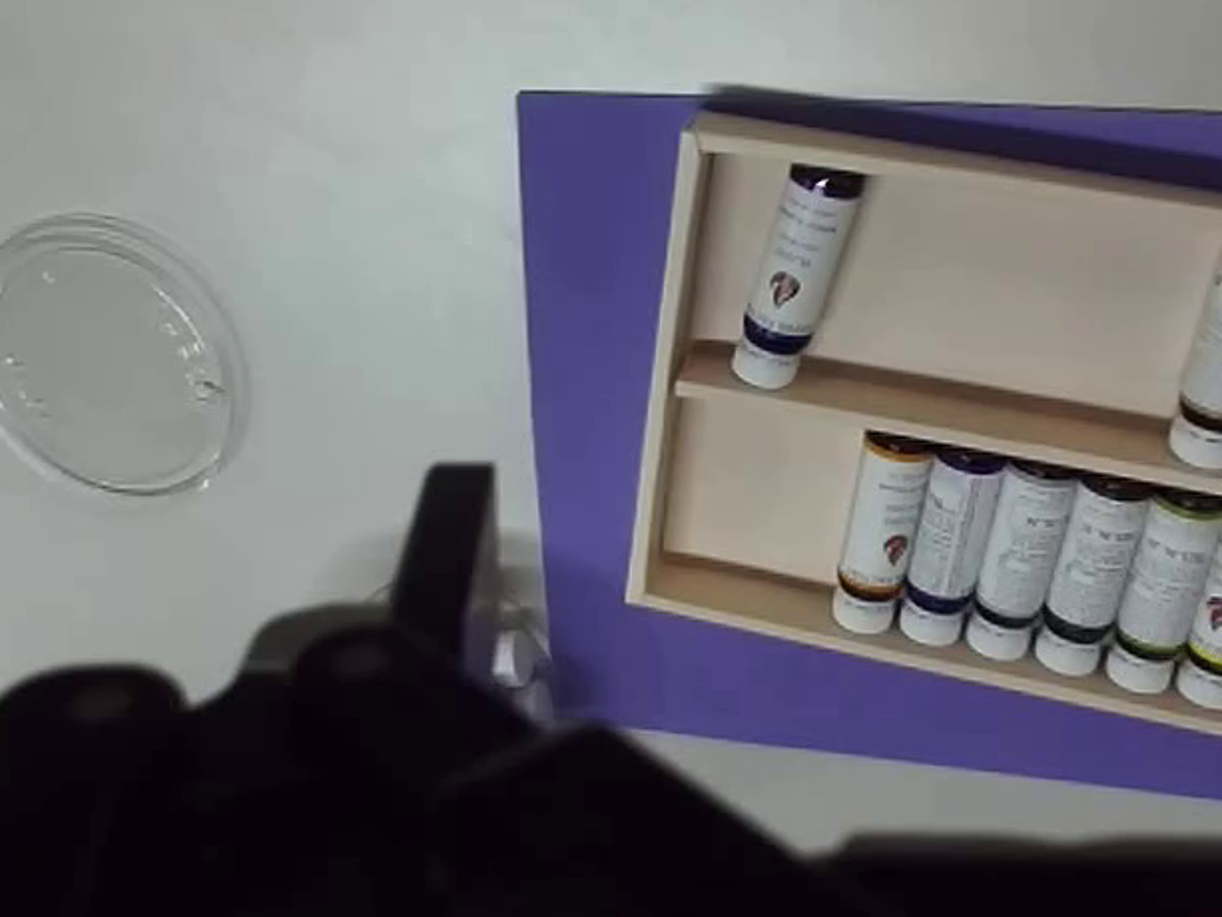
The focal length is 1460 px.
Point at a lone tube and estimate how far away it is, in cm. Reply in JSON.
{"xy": [798, 270], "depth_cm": 46.8}
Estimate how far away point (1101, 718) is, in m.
0.543
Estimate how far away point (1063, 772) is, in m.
0.557
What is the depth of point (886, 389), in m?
0.501
